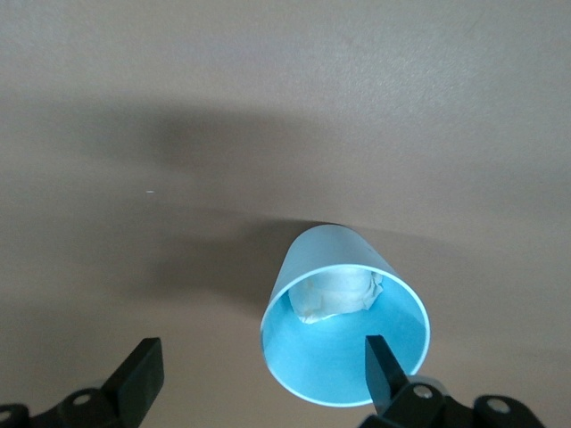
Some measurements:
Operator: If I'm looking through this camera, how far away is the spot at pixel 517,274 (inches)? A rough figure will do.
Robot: Close to 9 in.
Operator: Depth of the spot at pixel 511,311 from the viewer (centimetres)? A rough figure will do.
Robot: About 24 cm.
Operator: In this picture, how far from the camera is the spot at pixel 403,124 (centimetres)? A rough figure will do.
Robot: Its depth is about 20 cm.
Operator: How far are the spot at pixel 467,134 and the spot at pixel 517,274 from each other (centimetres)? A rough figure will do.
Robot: It's about 10 cm.
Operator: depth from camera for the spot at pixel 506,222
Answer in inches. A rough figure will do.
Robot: Looks like 9 in.
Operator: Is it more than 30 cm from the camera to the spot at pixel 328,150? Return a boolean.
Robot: false
